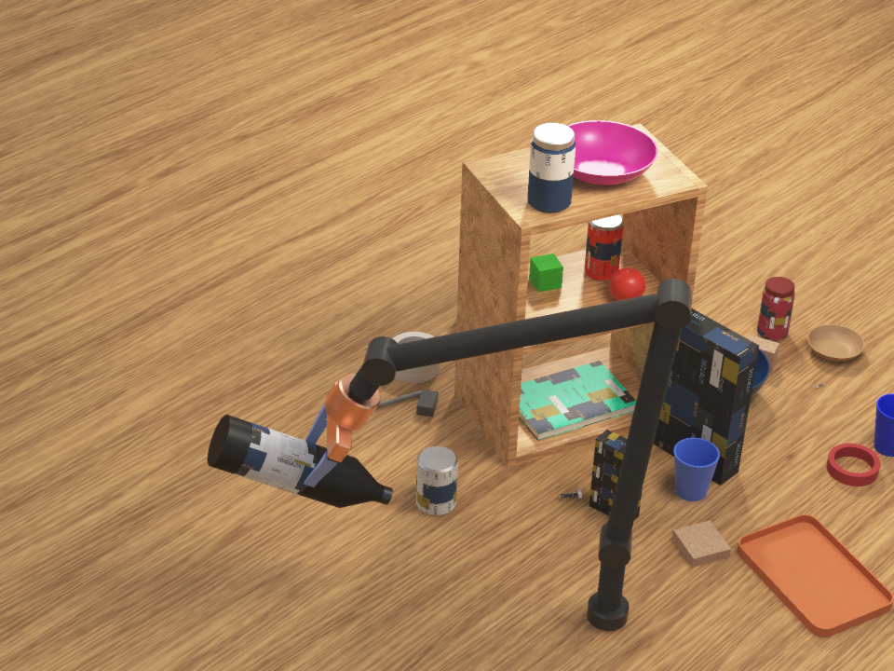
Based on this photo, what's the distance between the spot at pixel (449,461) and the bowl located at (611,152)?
Approximately 0.64 m.

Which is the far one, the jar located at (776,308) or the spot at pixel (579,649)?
I think the jar located at (776,308).

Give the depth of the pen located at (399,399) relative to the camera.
It's 3.41 m away.

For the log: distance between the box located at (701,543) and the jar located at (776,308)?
Best guess: 0.68 m.

